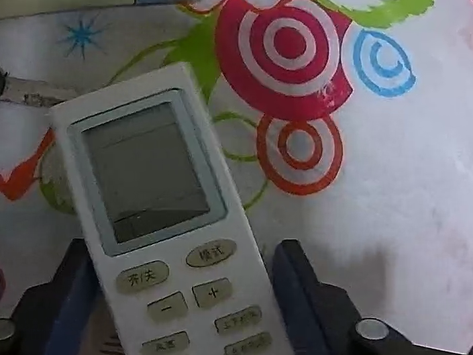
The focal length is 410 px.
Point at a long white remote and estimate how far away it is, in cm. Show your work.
Position in the image: (172, 244)
Edges: (107, 302), (257, 246)
Apparent size = sqrt((257 - 107)^2 + (302 - 246)^2) = 160 px
Real size ≈ 4.3 cm
Distance from the camera = focal length * real size / apparent size = 410 * 4.3 / 160 = 11.0 cm
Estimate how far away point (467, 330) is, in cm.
11.4
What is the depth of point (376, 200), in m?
0.13
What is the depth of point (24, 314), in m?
0.08
